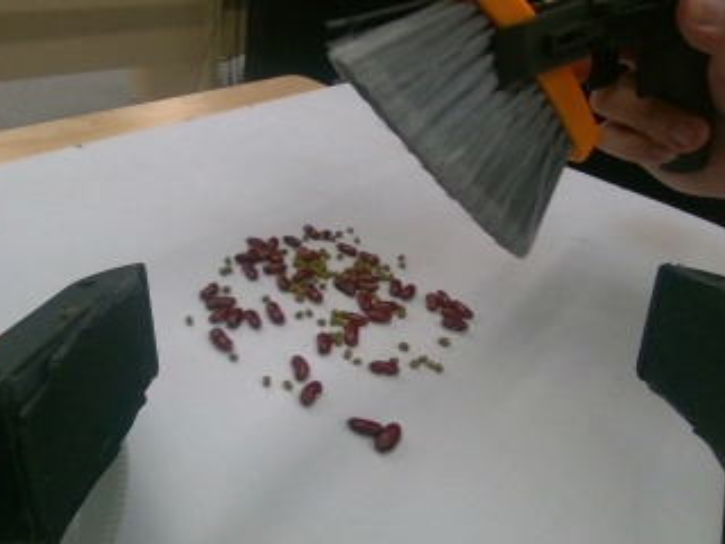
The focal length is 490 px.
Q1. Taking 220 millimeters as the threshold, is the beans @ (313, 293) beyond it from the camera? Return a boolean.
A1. true

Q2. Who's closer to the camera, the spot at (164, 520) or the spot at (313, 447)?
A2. the spot at (164, 520)

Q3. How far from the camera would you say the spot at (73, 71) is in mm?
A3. about 1426 millimeters

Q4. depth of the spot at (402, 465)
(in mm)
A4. about 229 millimeters

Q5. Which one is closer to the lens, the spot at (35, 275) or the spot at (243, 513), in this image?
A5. the spot at (243, 513)

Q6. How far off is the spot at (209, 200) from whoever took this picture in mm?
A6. about 377 millimeters

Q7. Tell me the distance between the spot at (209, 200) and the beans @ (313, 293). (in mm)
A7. about 132 millimeters

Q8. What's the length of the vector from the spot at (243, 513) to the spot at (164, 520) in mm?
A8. about 31 millimeters

